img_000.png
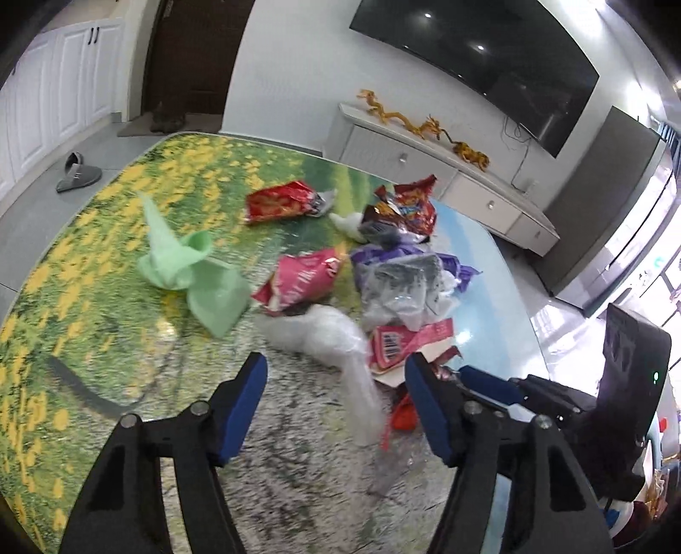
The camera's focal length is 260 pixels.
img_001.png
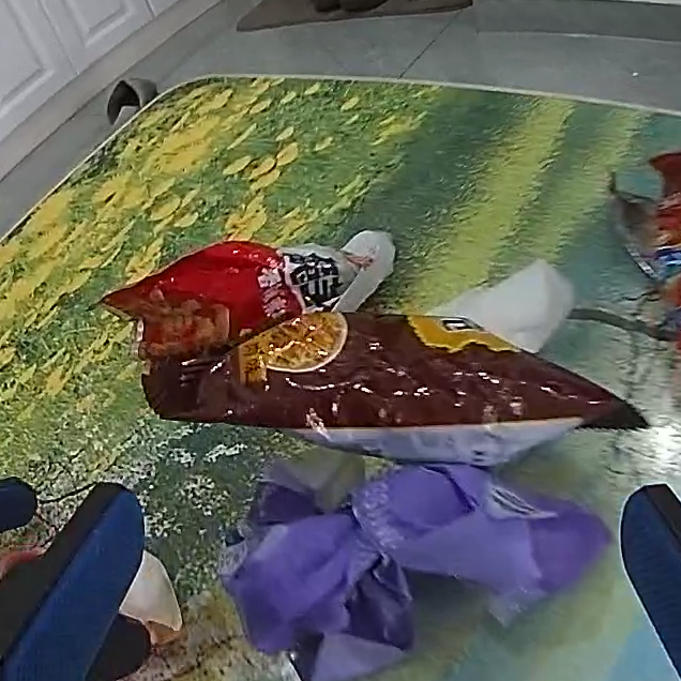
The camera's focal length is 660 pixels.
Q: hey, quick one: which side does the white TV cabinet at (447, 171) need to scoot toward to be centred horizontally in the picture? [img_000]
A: Left
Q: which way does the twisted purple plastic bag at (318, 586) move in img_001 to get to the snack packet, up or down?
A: Up
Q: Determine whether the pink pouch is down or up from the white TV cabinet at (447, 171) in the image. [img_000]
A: Down
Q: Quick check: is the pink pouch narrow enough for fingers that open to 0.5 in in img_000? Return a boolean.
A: False
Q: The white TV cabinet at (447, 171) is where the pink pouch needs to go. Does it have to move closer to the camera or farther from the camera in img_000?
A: Farther
